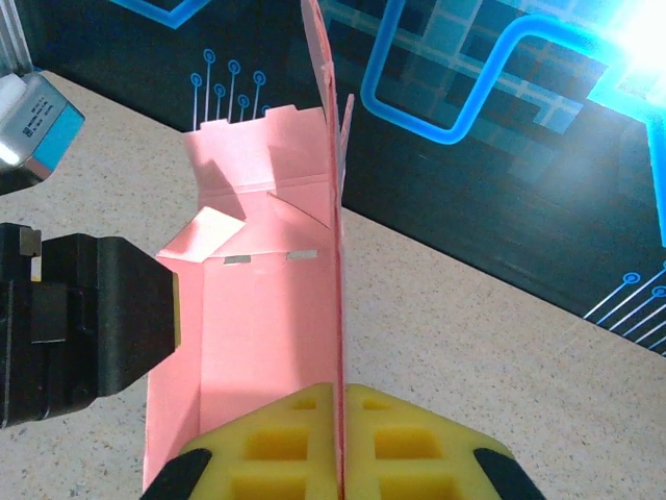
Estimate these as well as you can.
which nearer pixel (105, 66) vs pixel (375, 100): Pixel (375, 100)
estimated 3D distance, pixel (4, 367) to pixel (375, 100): 440mm
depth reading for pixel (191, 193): 523mm
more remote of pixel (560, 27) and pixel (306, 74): Pixel (306, 74)
